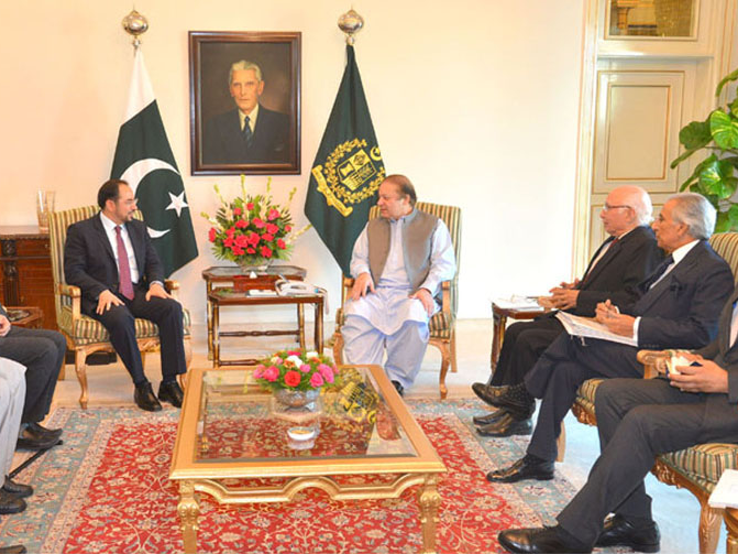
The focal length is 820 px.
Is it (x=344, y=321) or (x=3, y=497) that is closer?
(x=3, y=497)

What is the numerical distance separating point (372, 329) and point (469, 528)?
188cm

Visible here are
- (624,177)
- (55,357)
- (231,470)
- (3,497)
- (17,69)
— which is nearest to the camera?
(231,470)

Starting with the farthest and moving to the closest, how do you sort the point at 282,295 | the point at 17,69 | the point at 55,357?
the point at 17,69 > the point at 282,295 > the point at 55,357

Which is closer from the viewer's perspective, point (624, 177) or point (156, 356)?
point (156, 356)

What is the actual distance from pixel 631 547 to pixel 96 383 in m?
3.38

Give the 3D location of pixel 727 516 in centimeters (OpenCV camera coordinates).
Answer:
(102, 68, 243)

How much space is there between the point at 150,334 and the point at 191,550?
2.18 metres

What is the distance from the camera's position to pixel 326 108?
21.3 ft

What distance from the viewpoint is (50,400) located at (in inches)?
159

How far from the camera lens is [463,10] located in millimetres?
6563

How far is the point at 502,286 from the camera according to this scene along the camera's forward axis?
7.01 m

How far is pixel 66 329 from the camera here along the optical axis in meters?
4.79

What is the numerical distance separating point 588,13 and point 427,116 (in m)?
1.50

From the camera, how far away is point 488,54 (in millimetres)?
6638

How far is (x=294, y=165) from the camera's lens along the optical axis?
6.50m

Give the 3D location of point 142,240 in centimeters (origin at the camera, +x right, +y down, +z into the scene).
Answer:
(-143, -23, 509)

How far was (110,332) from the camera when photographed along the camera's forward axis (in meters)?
4.66

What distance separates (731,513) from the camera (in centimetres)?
239

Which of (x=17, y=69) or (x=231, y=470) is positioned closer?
(x=231, y=470)

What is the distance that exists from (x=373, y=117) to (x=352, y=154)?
42 cm

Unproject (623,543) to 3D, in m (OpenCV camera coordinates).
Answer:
(0.95, 1.00, 3.18)

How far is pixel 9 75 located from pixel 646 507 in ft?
17.2
